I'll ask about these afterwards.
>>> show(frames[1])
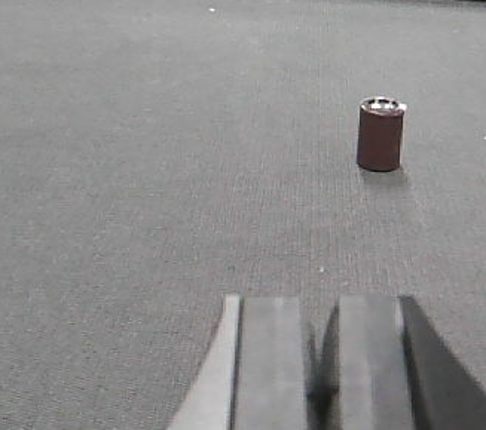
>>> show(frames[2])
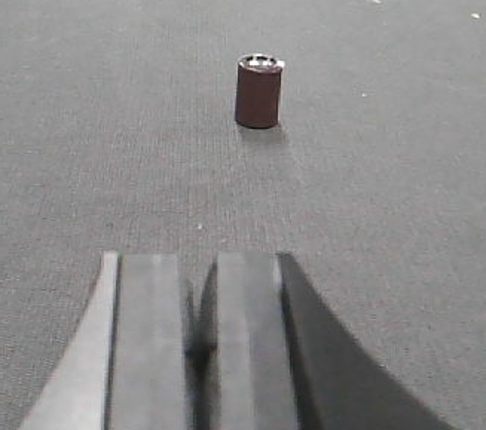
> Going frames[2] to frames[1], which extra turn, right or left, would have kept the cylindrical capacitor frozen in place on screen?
right
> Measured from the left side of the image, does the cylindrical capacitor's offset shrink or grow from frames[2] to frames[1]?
grow
